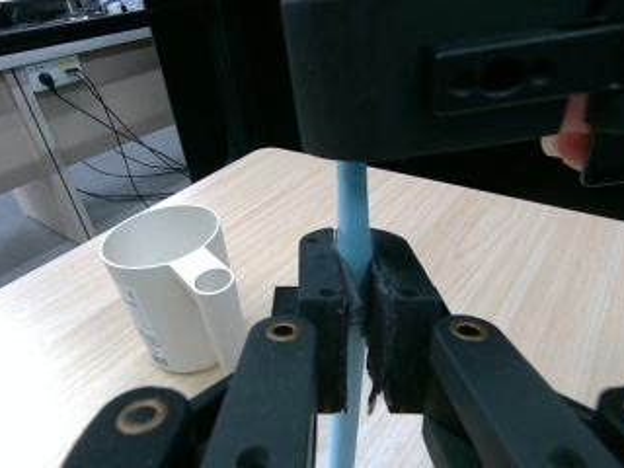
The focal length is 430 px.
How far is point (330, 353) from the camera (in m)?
0.079
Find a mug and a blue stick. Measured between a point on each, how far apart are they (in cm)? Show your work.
Mug: pixel (162, 248), depth ≈ 30.6 cm
Blue stick: pixel (353, 246), depth ≈ 8.8 cm
Offset across the image ≈ 11.9 cm
Depth offset = 30.6 − 8.8 = 21.8 cm
Total distance = √(offset across the image² + depth offset²) = √(11.9² + 21.8²) = 24.8 cm
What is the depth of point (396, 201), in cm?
46.7
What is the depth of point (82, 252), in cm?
43.8
